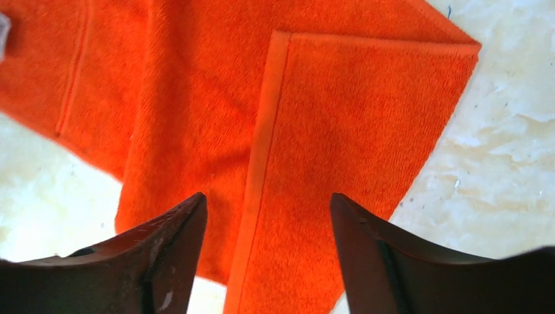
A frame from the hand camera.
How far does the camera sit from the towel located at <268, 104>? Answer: 19.2 centimetres
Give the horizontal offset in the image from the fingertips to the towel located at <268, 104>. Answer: 0.2 centimetres to the left
